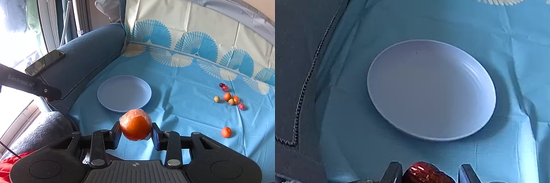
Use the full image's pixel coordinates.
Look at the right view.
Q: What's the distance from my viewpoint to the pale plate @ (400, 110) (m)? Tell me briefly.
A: Maybe 0.420 m.
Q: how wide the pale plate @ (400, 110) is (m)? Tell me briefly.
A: The pale plate @ (400, 110): about 0.197 m.
